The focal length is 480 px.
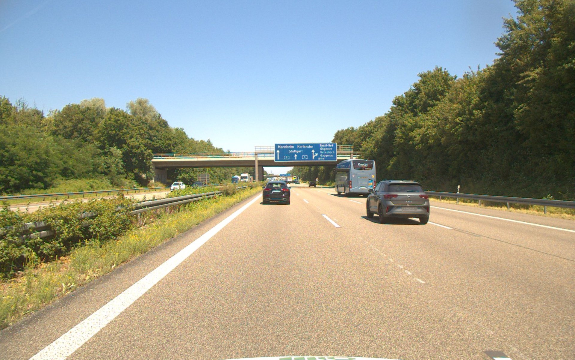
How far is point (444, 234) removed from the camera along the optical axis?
14.4m

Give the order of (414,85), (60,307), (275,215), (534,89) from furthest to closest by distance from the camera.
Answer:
(414,85)
(534,89)
(275,215)
(60,307)

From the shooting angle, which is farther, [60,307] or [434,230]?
[434,230]

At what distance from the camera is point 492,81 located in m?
42.4

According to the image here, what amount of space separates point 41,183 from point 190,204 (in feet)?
189

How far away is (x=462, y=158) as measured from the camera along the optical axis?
156 ft

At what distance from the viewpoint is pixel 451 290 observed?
6.81 metres

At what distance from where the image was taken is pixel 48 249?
9.01 metres

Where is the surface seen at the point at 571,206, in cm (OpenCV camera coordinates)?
(1268, 126, 2197)

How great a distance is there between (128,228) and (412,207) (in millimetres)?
8865

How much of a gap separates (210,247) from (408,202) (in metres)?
7.56

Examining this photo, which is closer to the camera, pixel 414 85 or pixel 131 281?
pixel 131 281

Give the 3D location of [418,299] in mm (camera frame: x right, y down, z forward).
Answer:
(1687, 1546, 6436)

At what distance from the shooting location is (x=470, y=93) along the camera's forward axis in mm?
44418

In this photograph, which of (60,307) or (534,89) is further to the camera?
(534,89)

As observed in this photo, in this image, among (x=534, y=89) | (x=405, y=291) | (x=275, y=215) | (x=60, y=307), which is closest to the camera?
(x=60, y=307)

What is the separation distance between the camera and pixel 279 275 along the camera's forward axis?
25.8 feet

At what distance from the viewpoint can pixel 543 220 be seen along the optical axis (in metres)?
19.9

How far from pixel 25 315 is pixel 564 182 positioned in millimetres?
31080

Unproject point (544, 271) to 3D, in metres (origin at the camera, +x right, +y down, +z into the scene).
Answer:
(4.40, 1.56, 8.44)

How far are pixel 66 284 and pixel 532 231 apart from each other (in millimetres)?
13736

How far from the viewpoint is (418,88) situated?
68.0 meters

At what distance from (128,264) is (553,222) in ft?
54.0
